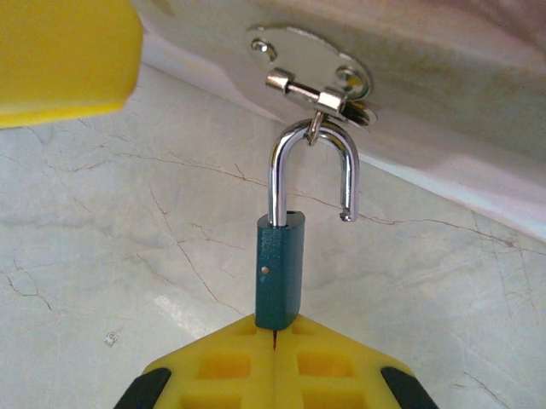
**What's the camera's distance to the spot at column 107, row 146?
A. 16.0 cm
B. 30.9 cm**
A. 16.0 cm

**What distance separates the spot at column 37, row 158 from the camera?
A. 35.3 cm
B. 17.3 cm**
B. 17.3 cm

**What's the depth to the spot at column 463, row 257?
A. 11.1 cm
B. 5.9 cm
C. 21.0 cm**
A. 11.1 cm

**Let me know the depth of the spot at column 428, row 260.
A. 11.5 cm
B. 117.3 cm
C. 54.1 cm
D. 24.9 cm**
A. 11.5 cm

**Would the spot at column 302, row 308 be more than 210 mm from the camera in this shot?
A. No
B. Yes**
A. No

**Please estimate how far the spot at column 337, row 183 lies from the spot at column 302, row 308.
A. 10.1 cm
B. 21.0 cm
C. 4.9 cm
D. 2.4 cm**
C. 4.9 cm

